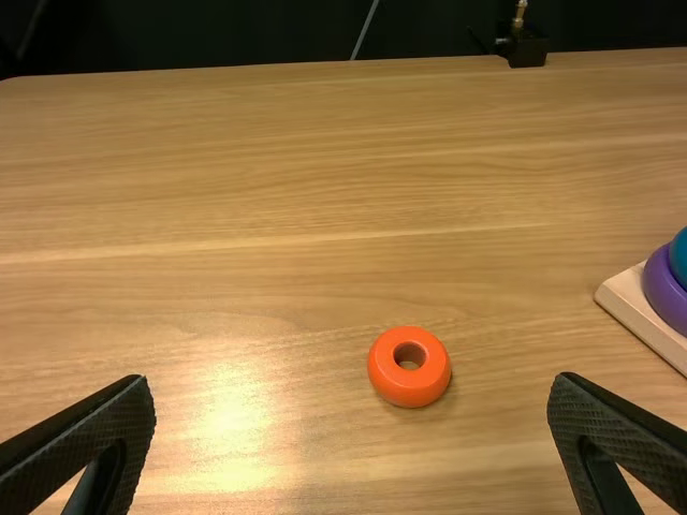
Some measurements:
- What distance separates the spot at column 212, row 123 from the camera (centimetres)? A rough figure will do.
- Looks like 44 cm.
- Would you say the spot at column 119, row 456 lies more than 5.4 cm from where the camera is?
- yes
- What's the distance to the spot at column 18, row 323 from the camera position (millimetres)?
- About 258 mm.
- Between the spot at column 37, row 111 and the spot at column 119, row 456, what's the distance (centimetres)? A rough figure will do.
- 55 cm or so.
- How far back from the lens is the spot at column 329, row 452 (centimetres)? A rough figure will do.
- 20 cm or so.
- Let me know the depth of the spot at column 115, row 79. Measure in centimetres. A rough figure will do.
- I'd say 53 cm.
